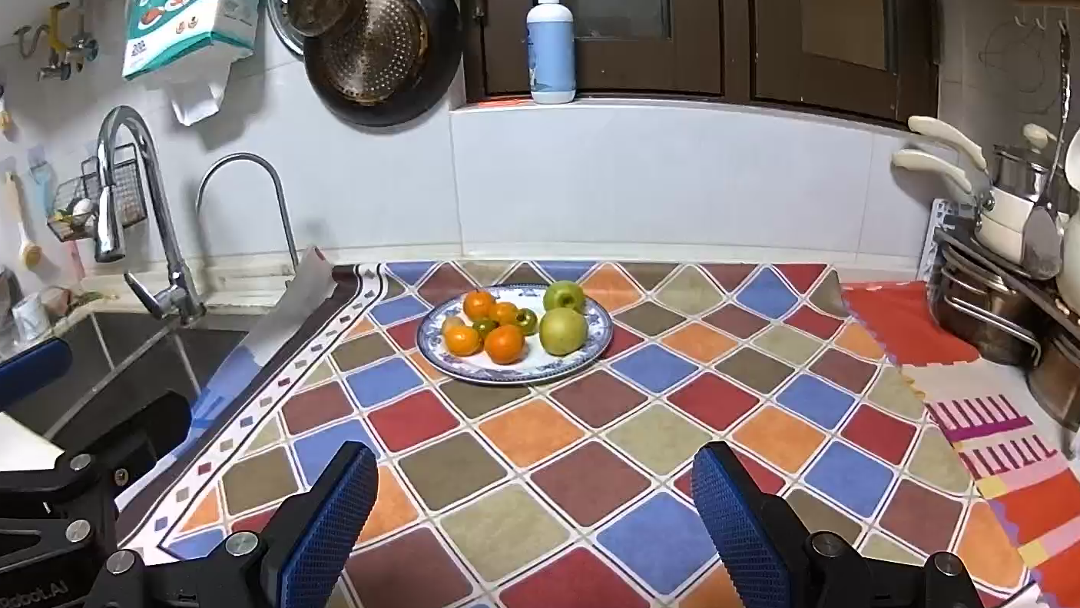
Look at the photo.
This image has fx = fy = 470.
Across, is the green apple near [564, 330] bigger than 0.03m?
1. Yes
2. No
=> 1
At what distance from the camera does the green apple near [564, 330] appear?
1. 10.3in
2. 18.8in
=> 2
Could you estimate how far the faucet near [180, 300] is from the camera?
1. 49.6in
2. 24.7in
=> 2
